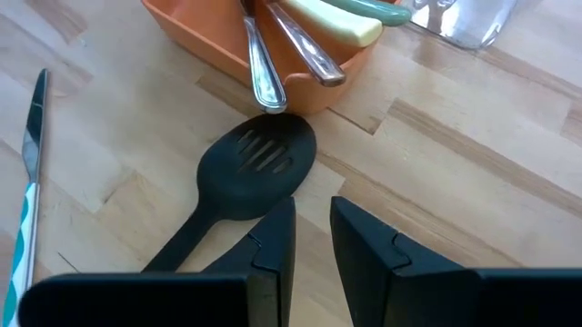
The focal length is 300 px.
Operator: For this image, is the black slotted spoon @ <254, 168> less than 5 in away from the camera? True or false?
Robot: false
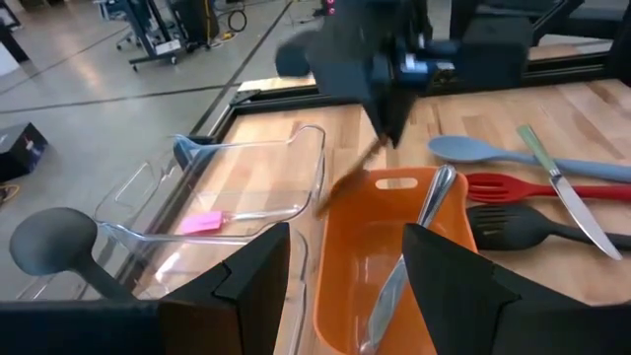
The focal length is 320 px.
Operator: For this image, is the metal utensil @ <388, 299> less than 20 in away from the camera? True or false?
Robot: true
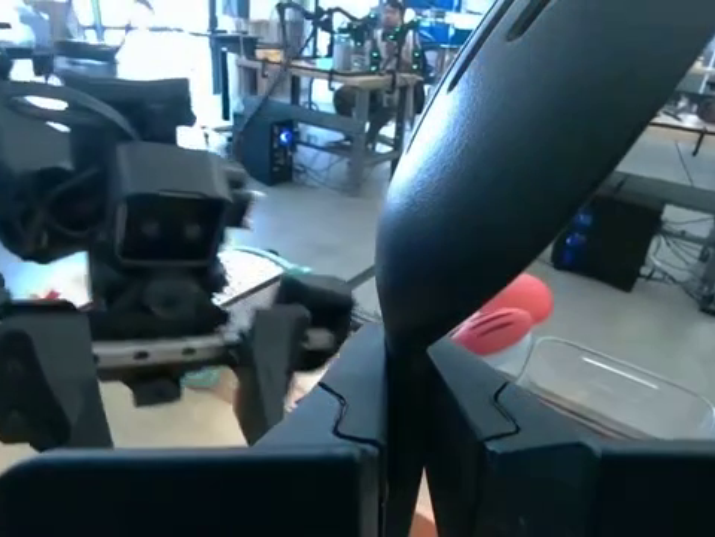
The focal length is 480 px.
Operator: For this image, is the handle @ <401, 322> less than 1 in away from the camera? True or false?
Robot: false
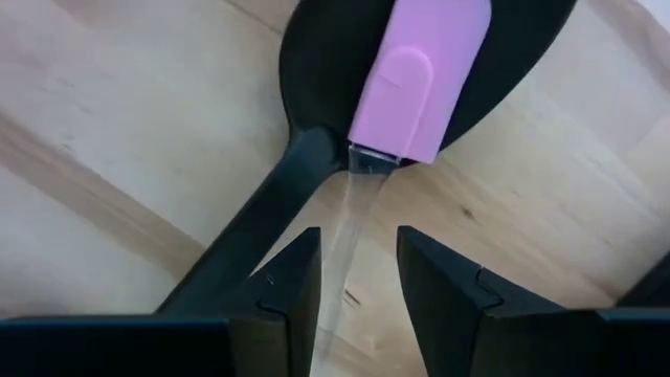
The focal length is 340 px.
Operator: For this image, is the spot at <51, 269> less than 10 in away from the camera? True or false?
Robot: true
